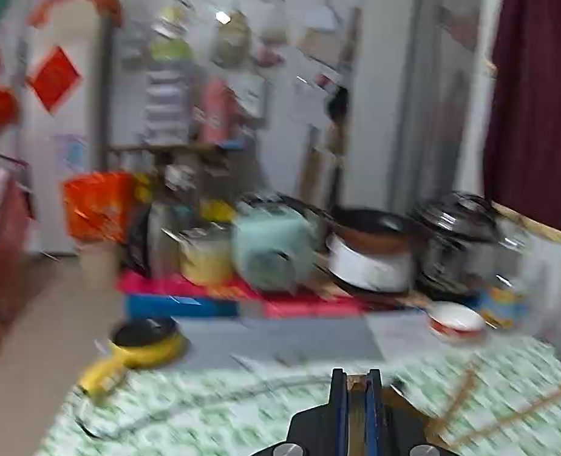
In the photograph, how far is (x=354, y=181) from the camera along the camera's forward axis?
232.8 centimetres

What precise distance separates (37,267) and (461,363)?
103.61 inches

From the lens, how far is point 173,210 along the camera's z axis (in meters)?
1.06

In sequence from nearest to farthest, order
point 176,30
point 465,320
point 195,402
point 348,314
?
point 195,402, point 465,320, point 348,314, point 176,30

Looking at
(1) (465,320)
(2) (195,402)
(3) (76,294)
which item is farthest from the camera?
(3) (76,294)

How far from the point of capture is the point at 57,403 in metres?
1.10

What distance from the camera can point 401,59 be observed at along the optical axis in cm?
206.1

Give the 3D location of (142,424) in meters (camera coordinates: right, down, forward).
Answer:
(-0.225, 0.284, 0.487)

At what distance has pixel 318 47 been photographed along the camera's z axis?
2201 millimetres

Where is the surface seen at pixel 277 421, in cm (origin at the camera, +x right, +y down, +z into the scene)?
(-1.4, 28.4, 50.6)

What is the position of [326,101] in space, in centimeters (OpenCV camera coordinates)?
(27.2, -83.0, 233.9)

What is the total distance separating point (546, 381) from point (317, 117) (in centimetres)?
211.5

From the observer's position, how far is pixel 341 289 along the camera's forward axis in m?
0.99

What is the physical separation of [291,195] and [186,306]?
1678 mm

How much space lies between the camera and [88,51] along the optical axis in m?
1.90

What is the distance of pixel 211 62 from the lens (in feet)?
7.33

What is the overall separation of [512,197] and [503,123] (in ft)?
0.78

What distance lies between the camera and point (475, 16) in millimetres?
1994

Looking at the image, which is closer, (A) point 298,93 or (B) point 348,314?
(B) point 348,314

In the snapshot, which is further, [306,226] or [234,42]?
[234,42]

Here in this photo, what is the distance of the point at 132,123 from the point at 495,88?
219.1cm

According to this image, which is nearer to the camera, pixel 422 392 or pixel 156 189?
pixel 422 392

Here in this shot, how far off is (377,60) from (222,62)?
95.3 centimetres
